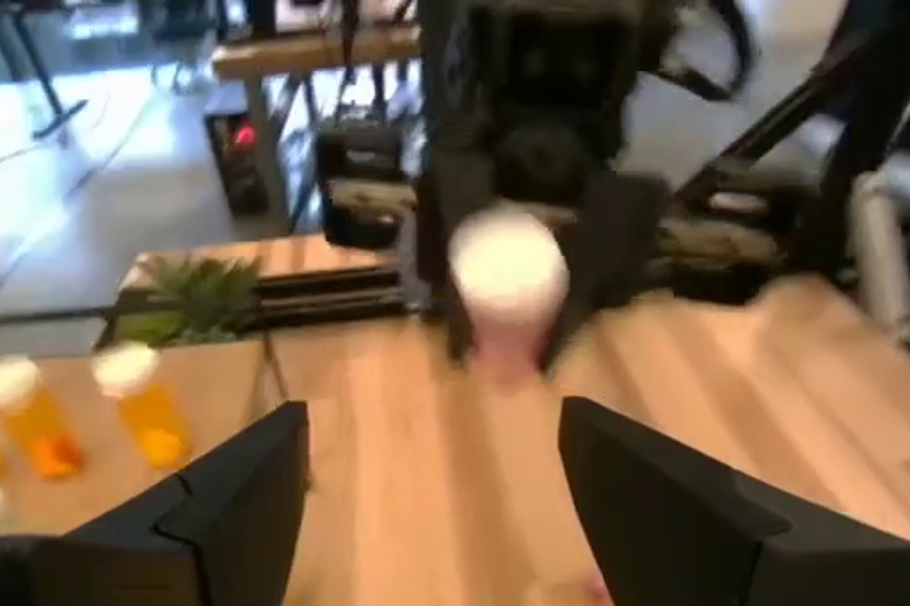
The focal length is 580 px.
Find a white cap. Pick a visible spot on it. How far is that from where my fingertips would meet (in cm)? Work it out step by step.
Where the fingertips would meet: pixel (434, 426), depth ≈ 11.0 cm
White cap: pixel (123, 366), depth ≈ 24.7 cm
Ahead = object depth - fingertip depth = 24.7 - 11.0 = 13.7 cm
Right of the fingertips ≈ -12.1 cm
Down from the fingertips ≈ -0.1 cm
Distance = √(ahead² + right² + down²) = √(13.7² + (-12.1)² + (-0.1)²) = 18.3 cm
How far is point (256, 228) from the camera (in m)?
2.526
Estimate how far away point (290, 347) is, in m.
0.577
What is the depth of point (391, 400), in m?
0.505
